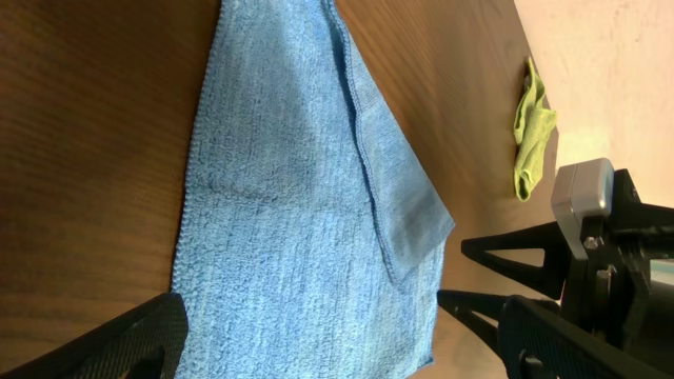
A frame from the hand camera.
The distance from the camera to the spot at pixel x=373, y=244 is 285 mm.
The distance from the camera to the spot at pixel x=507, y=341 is 91 mm.
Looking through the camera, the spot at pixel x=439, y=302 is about 239 mm away.
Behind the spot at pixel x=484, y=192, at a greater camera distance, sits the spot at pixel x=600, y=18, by 87 mm.
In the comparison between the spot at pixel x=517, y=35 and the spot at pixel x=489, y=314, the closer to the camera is the spot at pixel x=489, y=314.
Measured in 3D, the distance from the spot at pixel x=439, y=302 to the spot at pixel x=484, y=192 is 316 mm.
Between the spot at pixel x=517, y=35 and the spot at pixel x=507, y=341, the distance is 659 mm.
